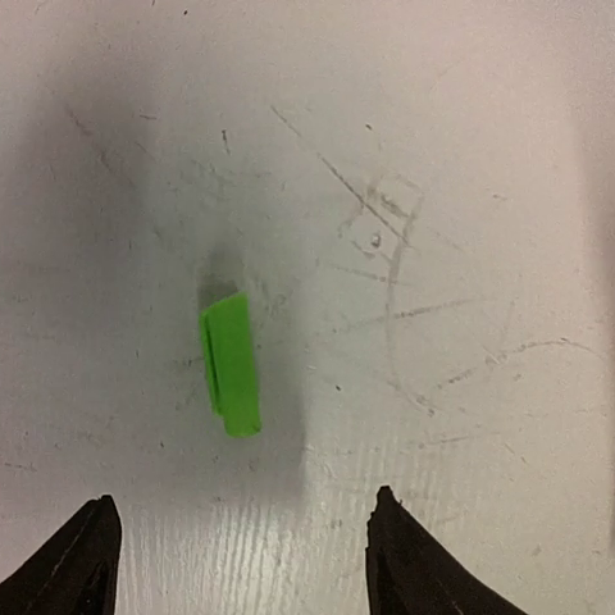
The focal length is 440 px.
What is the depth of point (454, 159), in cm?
15.9
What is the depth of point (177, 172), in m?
0.142
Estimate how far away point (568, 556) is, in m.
0.160
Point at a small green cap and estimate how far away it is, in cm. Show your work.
Location: (233, 365)
Endpoints: (222, 299), (237, 437)
Size in pixels = √((237 − 222)² + (437 − 299)²) = 139 px
Physical size ≈ 4.3 cm
Depth = focal length × physical size ÷ size in pixels = 440 × 4.3 ÷ 139 = 13.6 cm
